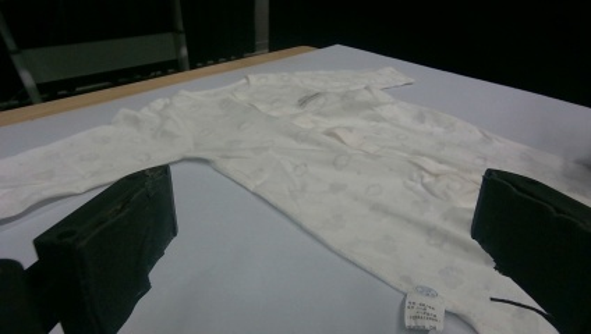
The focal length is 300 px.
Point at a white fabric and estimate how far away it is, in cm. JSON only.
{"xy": [364, 163], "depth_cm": 29.7}
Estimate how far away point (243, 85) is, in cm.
45.6
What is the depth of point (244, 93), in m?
0.427
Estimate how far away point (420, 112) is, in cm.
41.4
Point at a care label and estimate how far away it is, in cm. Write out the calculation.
Position in the image: (425, 304)
Opposite edges: (406, 306), (443, 309)
Size in the image = sqrt((443 - 406)^2 + (309 - 306)^2) = 37 px
True size ≈ 2.2 cm
Distance from the camera = focal length * true size / size in the image = 300 * 2.2 / 37 = 17.8 cm
